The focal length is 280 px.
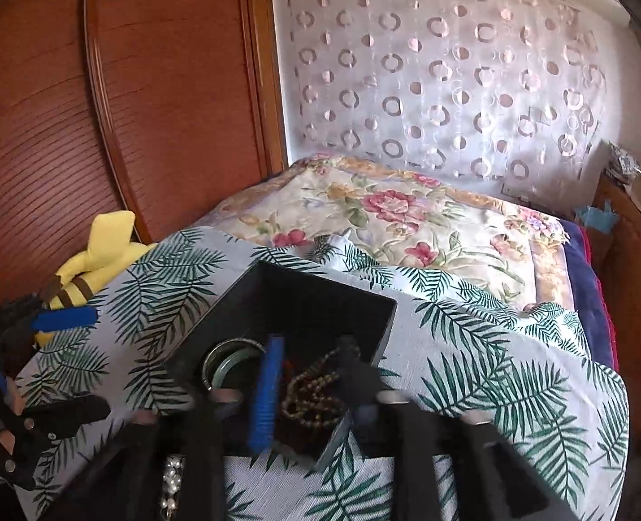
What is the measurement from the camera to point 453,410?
17.6cm

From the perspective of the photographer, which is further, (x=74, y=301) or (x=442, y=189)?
(x=442, y=189)

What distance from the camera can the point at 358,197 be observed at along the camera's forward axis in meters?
1.075

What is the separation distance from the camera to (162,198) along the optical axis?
856mm

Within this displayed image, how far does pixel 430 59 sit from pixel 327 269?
5.950 ft

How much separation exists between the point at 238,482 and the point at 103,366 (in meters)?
0.195

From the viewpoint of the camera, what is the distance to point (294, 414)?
0.179 m

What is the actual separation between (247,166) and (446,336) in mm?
1192

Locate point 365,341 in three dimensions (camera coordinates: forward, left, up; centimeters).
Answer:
(21.6, -3.7, -6.5)

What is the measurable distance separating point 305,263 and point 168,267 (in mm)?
191

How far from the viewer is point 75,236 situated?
602 mm

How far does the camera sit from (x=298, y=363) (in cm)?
22.0

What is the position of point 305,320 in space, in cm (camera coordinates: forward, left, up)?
(24.2, 1.3, -5.4)

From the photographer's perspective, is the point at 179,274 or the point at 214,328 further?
the point at 179,274

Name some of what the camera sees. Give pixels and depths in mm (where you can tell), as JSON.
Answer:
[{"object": "brown bead chain", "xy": [315, 395]}, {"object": "wooden wardrobe", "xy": [109, 108], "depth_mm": 546}, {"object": "green bangle", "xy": [232, 363]}]

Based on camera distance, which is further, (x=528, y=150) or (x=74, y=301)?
(x=528, y=150)

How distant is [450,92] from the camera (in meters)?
1.413

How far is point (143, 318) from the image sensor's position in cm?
26.9
